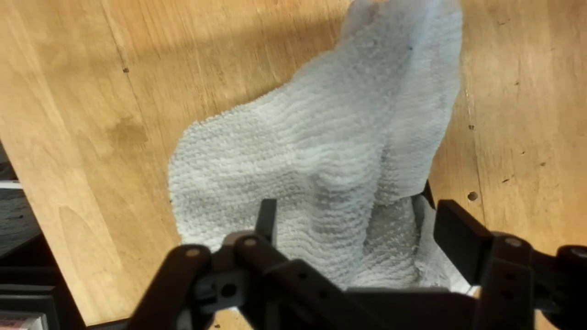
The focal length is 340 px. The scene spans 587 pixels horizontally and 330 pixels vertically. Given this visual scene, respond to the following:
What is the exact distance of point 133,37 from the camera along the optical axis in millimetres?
311

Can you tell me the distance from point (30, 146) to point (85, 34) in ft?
0.427

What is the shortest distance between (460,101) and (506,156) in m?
0.071

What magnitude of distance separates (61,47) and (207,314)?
32.1cm

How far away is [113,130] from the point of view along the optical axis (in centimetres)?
33.3

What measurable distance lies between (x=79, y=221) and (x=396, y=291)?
370 mm

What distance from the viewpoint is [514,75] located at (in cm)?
30.5

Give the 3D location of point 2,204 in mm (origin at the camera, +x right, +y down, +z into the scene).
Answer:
(-1174, 149, 1351)

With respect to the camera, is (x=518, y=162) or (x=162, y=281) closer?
(x=162, y=281)

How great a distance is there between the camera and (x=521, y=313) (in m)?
0.077

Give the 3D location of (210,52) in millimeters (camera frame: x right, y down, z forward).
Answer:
(-78, -106, 311)

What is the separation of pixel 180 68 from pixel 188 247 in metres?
0.247

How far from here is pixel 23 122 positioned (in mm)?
335

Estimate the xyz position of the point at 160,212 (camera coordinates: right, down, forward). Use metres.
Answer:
(-0.141, 0.048, 0.353)

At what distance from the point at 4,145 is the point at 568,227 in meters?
0.573

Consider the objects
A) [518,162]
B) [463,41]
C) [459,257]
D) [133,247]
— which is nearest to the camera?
[459,257]

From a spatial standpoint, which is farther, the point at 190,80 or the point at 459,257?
the point at 190,80

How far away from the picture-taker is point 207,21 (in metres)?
0.304

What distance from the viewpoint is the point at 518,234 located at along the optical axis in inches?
13.39

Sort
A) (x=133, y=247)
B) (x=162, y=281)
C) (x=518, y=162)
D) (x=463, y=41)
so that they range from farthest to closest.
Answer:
(x=133, y=247) → (x=518, y=162) → (x=463, y=41) → (x=162, y=281)

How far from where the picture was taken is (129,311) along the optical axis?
0.384m

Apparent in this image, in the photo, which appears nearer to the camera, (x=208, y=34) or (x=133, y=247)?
(x=208, y=34)

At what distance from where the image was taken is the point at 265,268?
100 millimetres
